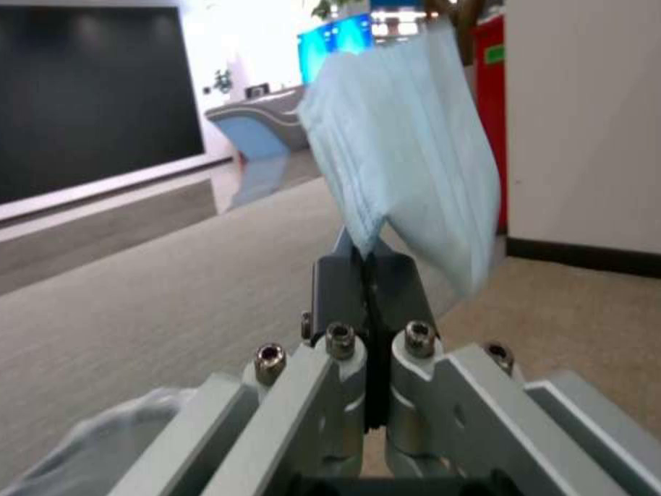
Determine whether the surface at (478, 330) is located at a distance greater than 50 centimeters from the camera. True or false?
True.
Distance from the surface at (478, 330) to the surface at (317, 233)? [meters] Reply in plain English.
The segment joining the surface at (317, 233) and the surface at (478, 330) has a length of 0.910 meters.
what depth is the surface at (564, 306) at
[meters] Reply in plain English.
In camera coordinates, the surface at (564, 306) has a depth of 0.786 meters.
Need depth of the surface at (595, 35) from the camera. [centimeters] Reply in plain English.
Looking through the camera, the surface at (595, 35) is about 81.4 centimeters away.
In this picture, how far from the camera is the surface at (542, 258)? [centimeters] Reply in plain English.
The surface at (542, 258) lies at roughly 101.1 centimeters from the camera.
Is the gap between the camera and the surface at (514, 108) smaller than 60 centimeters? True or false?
False.
